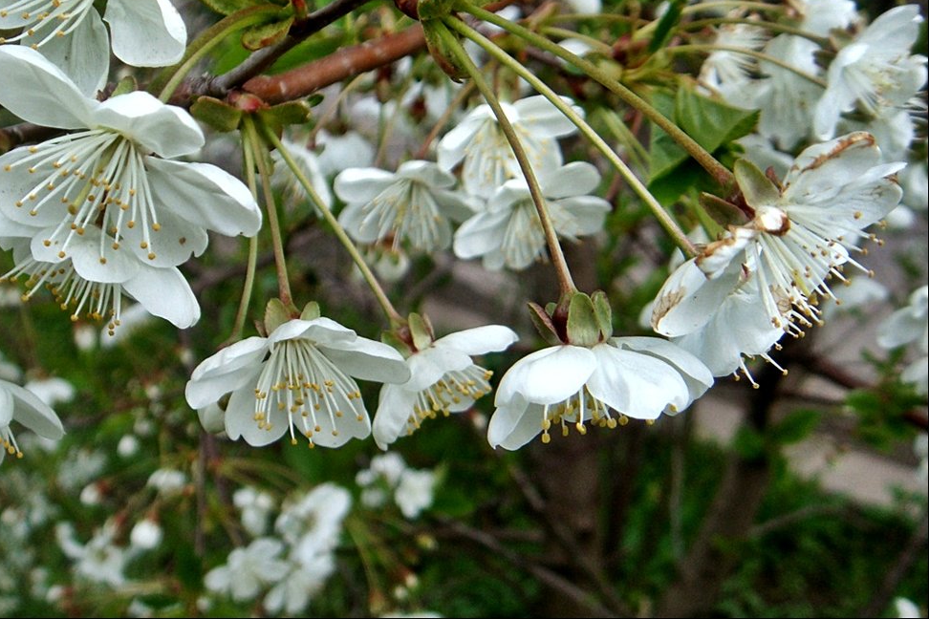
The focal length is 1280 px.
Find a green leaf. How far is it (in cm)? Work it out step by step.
Position in the image: (696, 125)
Opposite edges: (650, 144), (755, 112)
Apparent size = sqrt((755 - 650)^2 + (144 - 112)^2) = 110 px
Real size ≈ 1.3 cm
Depth = focal length * real size / apparent size = 1280 * 1.3 / 110 = 15.1 cm
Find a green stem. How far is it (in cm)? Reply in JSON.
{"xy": [615, 89], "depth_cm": 12.6}
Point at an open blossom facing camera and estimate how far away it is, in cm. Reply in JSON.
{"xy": [103, 186], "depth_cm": 13.0}
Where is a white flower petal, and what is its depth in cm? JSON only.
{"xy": [31, 86], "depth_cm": 12.1}
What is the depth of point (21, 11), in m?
0.133
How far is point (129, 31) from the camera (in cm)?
12.8
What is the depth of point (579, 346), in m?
0.130
